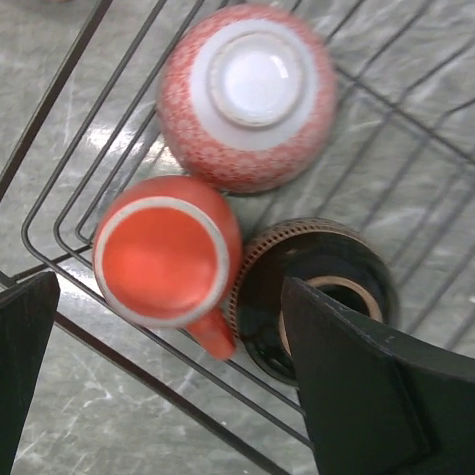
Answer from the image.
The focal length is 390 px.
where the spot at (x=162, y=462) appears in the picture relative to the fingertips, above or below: below
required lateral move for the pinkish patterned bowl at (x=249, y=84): right
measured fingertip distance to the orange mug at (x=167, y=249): 0.02 metres
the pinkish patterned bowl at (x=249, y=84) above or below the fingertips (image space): above
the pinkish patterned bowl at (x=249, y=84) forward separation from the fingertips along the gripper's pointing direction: 0.11 metres
